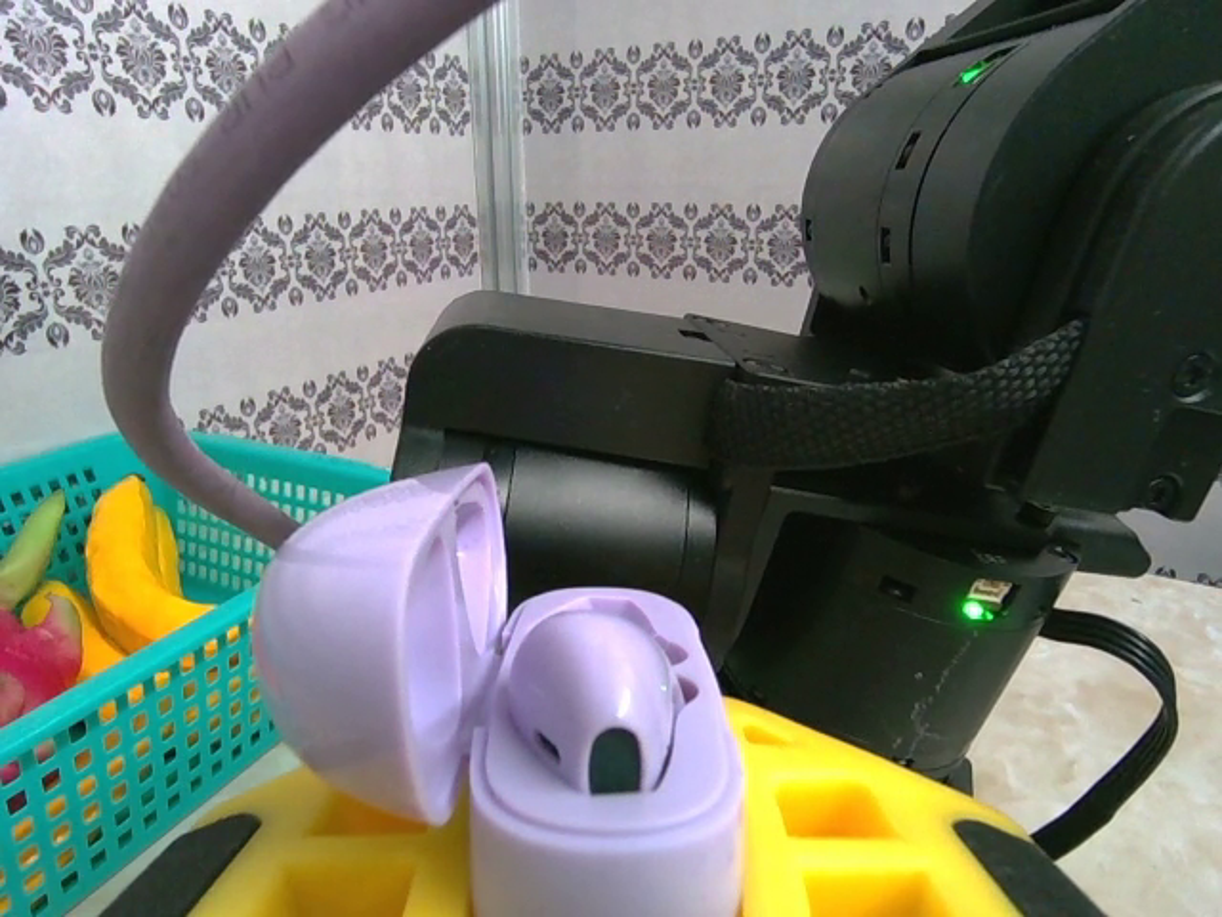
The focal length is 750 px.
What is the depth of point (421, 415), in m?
0.116
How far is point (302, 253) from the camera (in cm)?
60.2
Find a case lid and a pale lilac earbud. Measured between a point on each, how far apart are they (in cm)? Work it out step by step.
Case lid: at (379, 612), depth ≈ 5.8 cm
Pale lilac earbud: at (592, 688), depth ≈ 5.8 cm
Offset across the image ≈ 1.8 cm
Depth offset = 5.8 − 5.8 = 0.0 cm
Straight-line distance = √(offset across the image² + depth offset²) = √(1.8² + 0.0²) = 1.8 cm
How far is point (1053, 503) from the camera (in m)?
0.104
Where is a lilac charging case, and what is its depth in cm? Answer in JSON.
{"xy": [388, 650], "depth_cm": 5.8}
